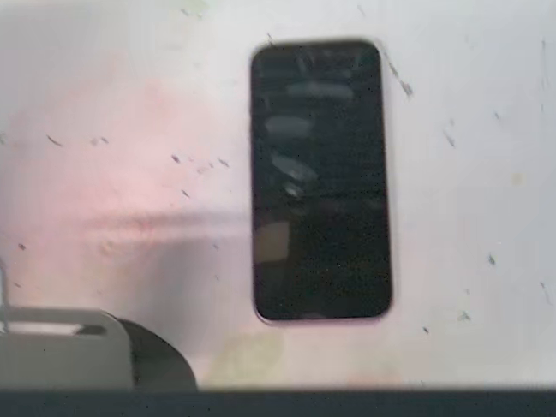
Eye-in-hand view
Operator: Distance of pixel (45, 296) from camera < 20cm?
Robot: No
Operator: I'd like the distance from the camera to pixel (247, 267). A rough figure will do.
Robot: I'd estimate 31cm.
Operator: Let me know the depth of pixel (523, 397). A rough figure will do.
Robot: Somewhere near 4cm.
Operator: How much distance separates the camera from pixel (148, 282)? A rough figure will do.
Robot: Close to 30cm.
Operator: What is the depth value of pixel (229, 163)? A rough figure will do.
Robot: 33cm from the camera.
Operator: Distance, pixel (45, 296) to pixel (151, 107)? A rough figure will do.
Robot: About 12cm.
